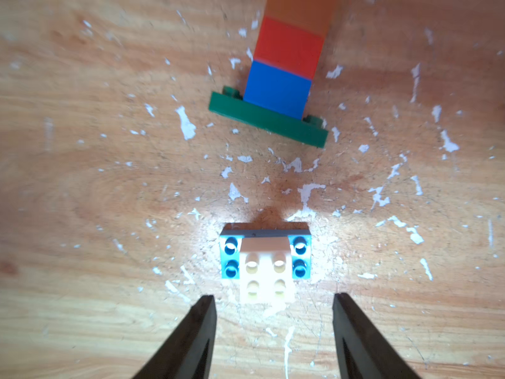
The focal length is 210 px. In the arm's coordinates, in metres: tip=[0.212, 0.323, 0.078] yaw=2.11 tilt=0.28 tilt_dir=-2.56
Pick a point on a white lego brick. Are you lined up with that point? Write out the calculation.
White lego brick: at (267, 275)
Spot straight below the gripper: (276, 266)
Error right in the picture ≈ -0.006 m
Error up in the picture ≈ -0.006 m
Picture right, in the arm's axes = (cos(yaw), sin(yaw)) = (cos(2.11), sin(2.11)) = (-0.513, 0.858)
Picture up, in the arm's axes = (-sin(yaw), cos(yaw)) = (-0.858, -0.513)
Move = error right · picture right + error up · picture up = -0.006 · (-0.513, 0.858) + (-0.006) · (-0.858, -0.513) = (0.008, -0.002) m
Goal = tip + move = (0.212, 0.323) + (0.008, -0.002) = (0.220, 0.321) m
Distance to move = √(0.008² + (-0.002)²) = 0.008 m
Lined up (within 0.02 m)? 0.008 < 0.02, so yes
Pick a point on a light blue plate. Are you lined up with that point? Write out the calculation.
Light blue plate: at (230, 258)
Spot straight below the gripper: (276, 266)
Error right in the picture ≈ -0.032 m
Error up in the picture ≈ -0.007 m (measured parallel to the ground, though from here the point appears above the landing spot)
Picture right, in the arm's axes = (cos(yaw), sin(yaw)) = (cos(2.11), sin(2.11)) = (-0.513, 0.858)
Picture up, in the arm's axes = (-sin(yaw), cos(yaw)) = (-0.858, -0.513)
Move = error right · picture right + error up · picture up = -0.032 · (-0.513, 0.858) + (-0.007) · (-0.858, -0.513) = (0.022, -0.024) m
Goal = tip + move = (0.212, 0.323) + (0.022, -0.024) = (0.234, 0.299) m
Distance to move = √(0.022² + (-0.024)²) = 0.033 m
Lined up (within 0.02 m)? 0.033 ≥ 0.02, so no
